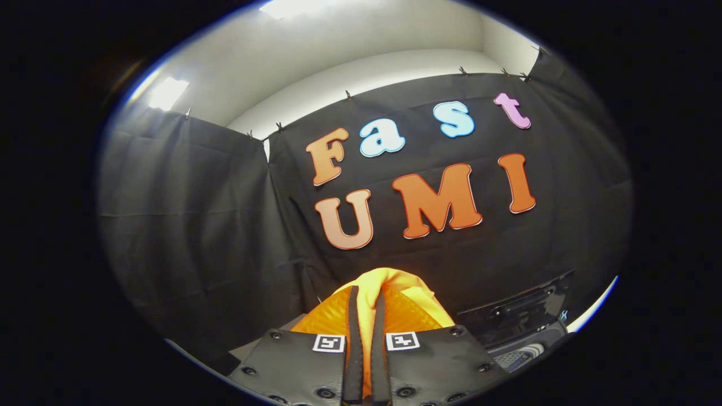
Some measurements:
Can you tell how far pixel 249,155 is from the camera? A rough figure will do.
0.90 m

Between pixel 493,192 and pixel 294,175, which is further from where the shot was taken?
pixel 294,175

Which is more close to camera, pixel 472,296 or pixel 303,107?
pixel 472,296

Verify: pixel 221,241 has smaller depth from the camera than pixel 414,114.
yes

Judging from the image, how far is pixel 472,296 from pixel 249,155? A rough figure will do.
1.55 m

